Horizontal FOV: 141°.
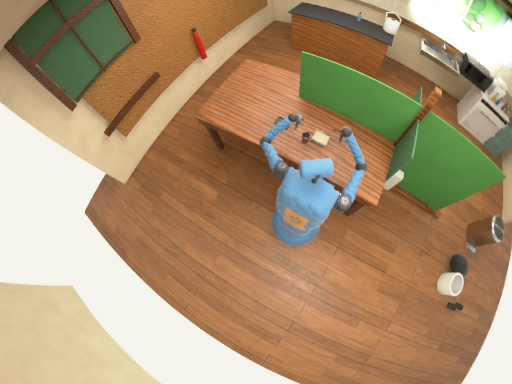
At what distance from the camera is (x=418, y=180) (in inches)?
77.88

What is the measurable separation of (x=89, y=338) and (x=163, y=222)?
7.376 feet

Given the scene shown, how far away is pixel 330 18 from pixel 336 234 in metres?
3.446

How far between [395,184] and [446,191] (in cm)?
69.9

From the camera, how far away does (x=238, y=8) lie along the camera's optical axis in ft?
9.086

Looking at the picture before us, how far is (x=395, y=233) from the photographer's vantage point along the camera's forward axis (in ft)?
7.378

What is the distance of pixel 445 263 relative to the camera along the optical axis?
6.499 ft

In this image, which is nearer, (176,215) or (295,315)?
(295,315)

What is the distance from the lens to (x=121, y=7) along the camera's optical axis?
1.278 metres

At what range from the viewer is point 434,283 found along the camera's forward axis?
1.933 m

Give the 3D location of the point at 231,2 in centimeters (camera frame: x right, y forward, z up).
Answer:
(-42.6, 254.7, 329.7)

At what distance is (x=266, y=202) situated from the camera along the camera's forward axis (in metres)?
2.586

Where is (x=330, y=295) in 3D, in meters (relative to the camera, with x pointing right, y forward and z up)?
(0.879, 2.143, -1.221)

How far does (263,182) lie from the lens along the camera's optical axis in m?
2.671

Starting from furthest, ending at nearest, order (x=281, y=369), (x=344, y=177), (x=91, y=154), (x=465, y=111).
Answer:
(x=465, y=111) > (x=91, y=154) > (x=281, y=369) > (x=344, y=177)

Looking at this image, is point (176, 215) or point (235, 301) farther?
point (176, 215)

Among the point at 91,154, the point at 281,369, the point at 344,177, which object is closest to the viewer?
the point at 344,177

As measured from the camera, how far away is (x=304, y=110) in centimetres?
202.0

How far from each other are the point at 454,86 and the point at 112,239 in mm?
7189

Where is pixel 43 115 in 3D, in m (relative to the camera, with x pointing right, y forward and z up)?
(-2.268, 1.276, 0.817)

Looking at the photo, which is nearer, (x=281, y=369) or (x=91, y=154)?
(x=281, y=369)

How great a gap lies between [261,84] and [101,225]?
10.670 feet

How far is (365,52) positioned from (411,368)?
4987 millimetres
